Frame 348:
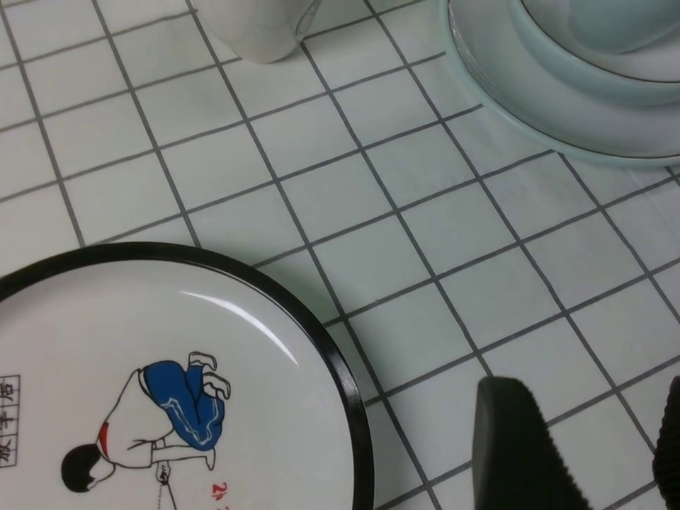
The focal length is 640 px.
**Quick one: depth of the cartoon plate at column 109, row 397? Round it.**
27cm

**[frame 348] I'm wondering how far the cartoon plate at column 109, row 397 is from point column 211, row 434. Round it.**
5cm

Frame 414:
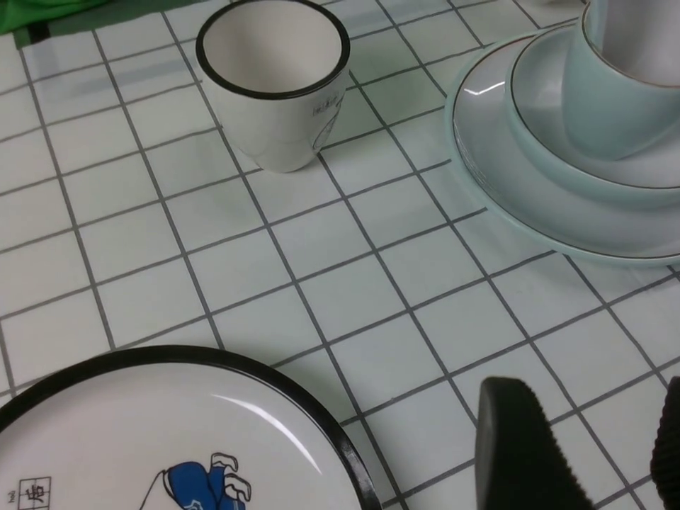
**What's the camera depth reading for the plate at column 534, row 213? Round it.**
36cm

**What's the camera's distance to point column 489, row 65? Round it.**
41cm

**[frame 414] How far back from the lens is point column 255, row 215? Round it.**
37cm

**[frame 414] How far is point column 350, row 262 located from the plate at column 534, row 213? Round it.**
11cm

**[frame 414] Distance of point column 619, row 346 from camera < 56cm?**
yes

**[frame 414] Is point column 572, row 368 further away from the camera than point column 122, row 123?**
no

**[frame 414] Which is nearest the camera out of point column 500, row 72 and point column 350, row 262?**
point column 350, row 262

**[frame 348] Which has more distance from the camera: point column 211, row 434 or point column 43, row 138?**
point column 43, row 138

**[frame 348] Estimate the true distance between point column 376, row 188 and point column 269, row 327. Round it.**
10cm

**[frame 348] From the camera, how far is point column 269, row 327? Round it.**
28cm

